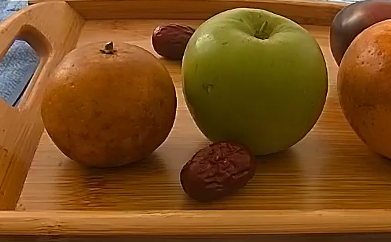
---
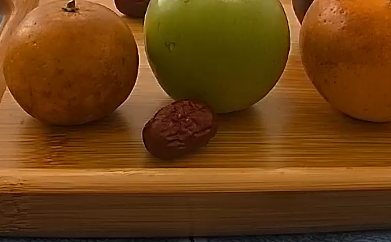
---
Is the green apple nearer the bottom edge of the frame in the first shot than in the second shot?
yes
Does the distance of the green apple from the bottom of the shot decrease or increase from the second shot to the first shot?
decrease
